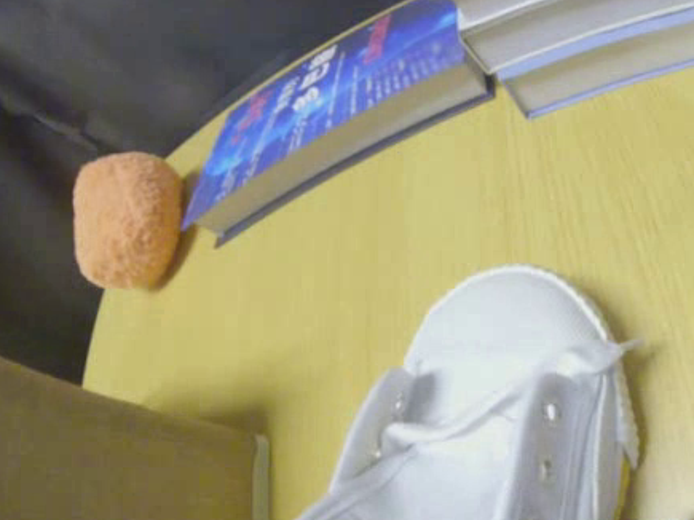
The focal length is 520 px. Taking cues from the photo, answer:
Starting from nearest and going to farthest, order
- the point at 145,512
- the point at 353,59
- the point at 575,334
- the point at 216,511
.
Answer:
the point at 575,334
the point at 145,512
the point at 216,511
the point at 353,59

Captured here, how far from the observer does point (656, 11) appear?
21.6cm

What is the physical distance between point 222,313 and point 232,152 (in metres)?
0.155

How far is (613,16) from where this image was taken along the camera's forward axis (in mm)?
226

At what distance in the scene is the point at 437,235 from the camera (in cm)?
27.3

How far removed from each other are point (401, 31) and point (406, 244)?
0.695 ft

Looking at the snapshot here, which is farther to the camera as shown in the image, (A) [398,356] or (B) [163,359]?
(B) [163,359]

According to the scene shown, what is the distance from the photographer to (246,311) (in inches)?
14.38

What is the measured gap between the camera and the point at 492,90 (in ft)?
1.030

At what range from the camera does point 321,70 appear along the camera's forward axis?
1.373ft

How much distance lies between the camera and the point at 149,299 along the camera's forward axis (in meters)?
0.518

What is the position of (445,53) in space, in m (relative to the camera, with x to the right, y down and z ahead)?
(0.048, -0.150, 0.306)

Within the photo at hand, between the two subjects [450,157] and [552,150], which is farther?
[450,157]

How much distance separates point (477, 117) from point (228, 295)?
0.226 meters

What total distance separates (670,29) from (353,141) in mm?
210

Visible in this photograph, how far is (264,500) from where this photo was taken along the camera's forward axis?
0.266m

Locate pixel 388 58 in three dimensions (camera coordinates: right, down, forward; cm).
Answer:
(1.6, -16.4, 35.2)

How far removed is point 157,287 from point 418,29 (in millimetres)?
355

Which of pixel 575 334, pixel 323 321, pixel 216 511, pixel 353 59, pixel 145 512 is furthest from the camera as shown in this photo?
pixel 353 59

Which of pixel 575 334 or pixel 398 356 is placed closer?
pixel 575 334

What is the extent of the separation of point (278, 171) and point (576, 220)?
22.4cm

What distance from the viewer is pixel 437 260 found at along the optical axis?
263 mm

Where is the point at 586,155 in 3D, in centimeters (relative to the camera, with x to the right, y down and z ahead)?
(11.3, -6.3, 23.7)
